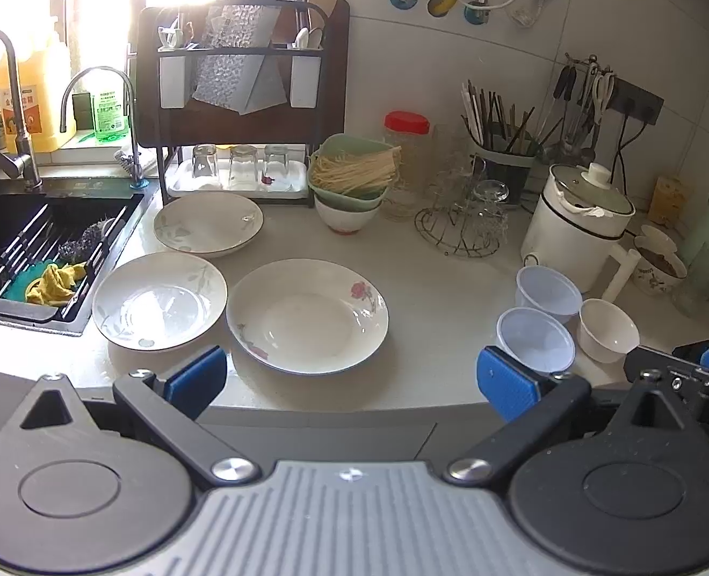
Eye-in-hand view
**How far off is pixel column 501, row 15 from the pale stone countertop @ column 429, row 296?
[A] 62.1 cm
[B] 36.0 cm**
[A] 62.1 cm

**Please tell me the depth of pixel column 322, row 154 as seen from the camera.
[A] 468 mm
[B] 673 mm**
[B] 673 mm

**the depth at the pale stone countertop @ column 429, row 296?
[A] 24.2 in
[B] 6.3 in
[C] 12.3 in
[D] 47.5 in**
[A] 24.2 in

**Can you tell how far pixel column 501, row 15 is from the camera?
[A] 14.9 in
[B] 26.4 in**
[B] 26.4 in

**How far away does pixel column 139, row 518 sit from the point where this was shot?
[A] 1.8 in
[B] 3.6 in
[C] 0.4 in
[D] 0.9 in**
[A] 1.8 in

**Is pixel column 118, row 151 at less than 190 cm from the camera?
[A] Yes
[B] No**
[A] Yes

